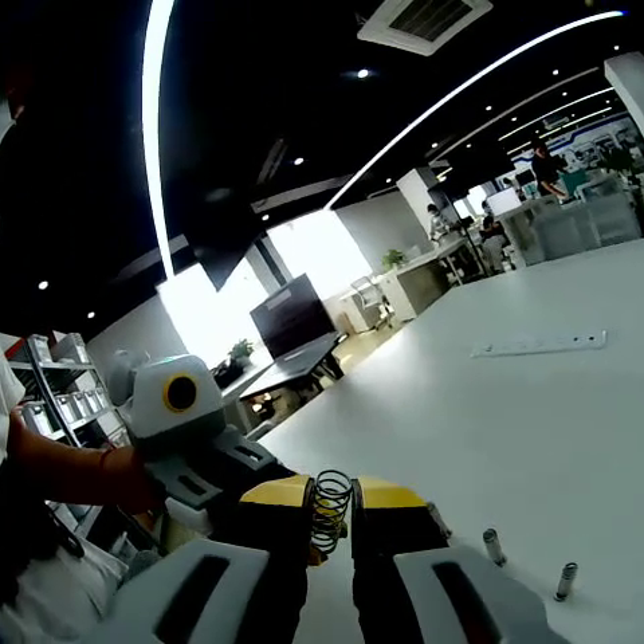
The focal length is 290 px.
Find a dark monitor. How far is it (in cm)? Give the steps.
Position in the image: (291, 318)
Edges: (277, 291), (303, 344)
Size in pixels = √((303 − 277)² + (344 − 291)²) = 59 px
Actual size ≈ 22.0 cm
Depth = focal length × actual size / size in pixels = 290 × 22.0 / 59 = 108.1 cm
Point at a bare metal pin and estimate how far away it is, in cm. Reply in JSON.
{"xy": [491, 540], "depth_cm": 15.4}
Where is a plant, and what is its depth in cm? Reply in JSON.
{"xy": [393, 258], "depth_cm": 443.0}
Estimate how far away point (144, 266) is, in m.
3.207
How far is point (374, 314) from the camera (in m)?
4.697
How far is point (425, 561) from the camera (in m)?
0.054
